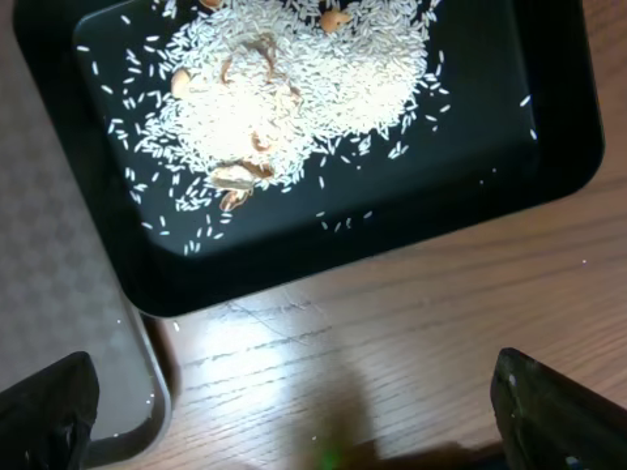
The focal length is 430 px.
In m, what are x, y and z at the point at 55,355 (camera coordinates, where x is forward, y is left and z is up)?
(0.275, 0.174, -0.082)

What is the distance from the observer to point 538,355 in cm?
30.4

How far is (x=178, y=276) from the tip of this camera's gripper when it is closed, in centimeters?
19.1

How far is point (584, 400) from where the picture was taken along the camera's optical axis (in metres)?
0.074

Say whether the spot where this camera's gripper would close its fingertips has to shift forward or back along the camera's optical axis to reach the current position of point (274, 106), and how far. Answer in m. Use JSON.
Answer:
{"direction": "forward", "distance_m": 0.153}

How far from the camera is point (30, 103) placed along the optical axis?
0.783 feet

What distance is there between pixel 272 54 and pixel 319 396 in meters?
0.226

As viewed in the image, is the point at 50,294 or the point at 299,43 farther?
the point at 50,294

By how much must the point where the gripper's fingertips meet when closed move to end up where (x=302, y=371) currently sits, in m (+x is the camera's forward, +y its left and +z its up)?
(0.199, 0.002, -0.060)

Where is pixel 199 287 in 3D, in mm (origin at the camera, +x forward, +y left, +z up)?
(261, 71, -33)

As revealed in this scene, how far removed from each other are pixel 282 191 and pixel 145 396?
0.561 ft

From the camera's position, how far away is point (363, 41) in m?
0.244

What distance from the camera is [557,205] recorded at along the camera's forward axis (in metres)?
0.280

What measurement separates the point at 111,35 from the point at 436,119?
0.645 ft

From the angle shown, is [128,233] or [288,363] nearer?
[128,233]

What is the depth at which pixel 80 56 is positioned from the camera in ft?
0.774

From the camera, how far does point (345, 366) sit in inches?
11.60

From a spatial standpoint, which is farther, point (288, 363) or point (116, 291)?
point (288, 363)

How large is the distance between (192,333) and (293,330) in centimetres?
6.8

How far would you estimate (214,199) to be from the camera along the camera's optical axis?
10.20 inches

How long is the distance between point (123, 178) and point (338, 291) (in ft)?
0.506

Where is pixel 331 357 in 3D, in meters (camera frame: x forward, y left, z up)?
(0.292, -0.012, -0.084)

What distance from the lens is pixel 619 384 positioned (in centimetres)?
31.4

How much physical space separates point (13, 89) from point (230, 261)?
16.4 centimetres

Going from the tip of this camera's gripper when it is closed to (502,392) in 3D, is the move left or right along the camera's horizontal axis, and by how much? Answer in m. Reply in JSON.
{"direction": "right", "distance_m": 0.050}
